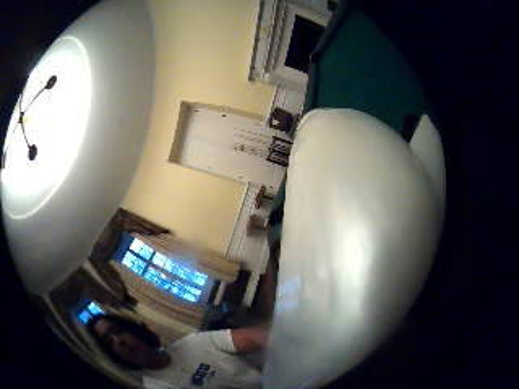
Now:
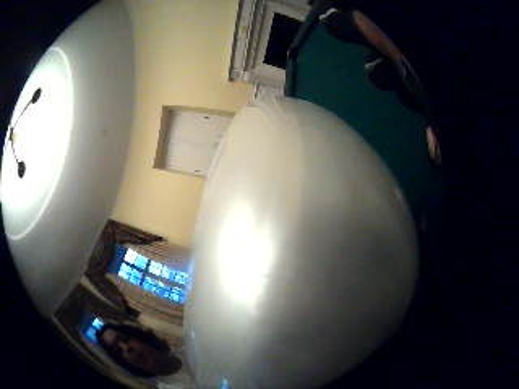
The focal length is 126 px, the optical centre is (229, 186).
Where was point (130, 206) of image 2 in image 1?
[141, 197]
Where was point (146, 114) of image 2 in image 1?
[165, 108]
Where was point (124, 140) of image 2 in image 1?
[140, 132]
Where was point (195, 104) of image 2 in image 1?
[214, 102]
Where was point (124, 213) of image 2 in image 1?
[134, 203]
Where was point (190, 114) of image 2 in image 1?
[208, 111]
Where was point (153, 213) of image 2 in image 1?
[163, 205]
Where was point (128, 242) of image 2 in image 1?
[136, 232]
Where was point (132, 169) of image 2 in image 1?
[146, 161]
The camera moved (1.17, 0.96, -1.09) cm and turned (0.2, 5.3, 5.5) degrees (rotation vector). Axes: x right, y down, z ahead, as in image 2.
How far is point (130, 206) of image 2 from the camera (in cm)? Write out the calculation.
Match in image 1: (141, 197)
Lens distortion: too large to triangulate
Estimated depth ≈ 237.1 cm
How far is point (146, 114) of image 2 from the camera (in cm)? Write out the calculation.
Match in image 1: (165, 108)
Lens distortion: too large to triangulate
Estimated depth ≈ 228.2 cm
